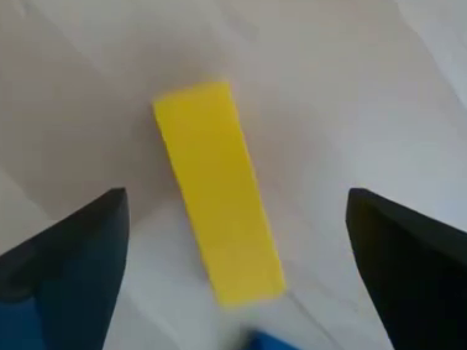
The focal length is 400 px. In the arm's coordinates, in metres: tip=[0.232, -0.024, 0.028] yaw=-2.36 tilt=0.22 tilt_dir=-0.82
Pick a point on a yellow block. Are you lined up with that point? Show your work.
Yellow block: at (219, 191)
Spot straight below the gripper: (233, 196)
Error right in the image: about -0.005 m
Error up in the image: about 0.002 m
Image right, in the arm's axes = (cos(yaw), sin(yaw)) = (cos(-2.36), sin(-2.36)) = (-0.710, -0.704)
Image up, in the arm's axes = (-sin(yaw), cos(yaw)) = (0.704, -0.710)
Move = error right * image right + error up * image up = -0.005 * (-0.710, -0.704) + 0.002 * (0.704, -0.710) = (0.005, 0.002) m
Goal = tip + move = (0.232, -0.024) + (0.005, 0.002) = (0.237, -0.022) m
Distance to move = sqrt(0.005^2 + 0.002^2) = 0.005 m
Lined up (within 0.02 m)? 0.005 < 0.02, so yes
